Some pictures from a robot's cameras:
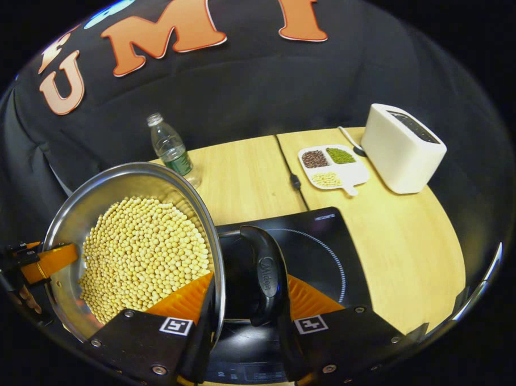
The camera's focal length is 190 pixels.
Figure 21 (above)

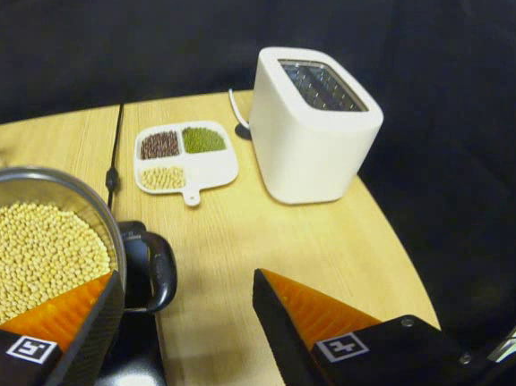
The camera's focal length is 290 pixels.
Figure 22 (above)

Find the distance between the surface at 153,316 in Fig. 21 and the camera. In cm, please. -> 5.8 centimeters.
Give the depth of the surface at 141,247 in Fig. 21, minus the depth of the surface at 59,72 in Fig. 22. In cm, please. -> -22.3 centimeters.
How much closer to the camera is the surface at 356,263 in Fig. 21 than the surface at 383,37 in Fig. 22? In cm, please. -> 27.3 centimeters.
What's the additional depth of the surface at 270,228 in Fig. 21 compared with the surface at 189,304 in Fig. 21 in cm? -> 18.2 centimeters.
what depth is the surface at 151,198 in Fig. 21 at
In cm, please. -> 19.0 centimeters.
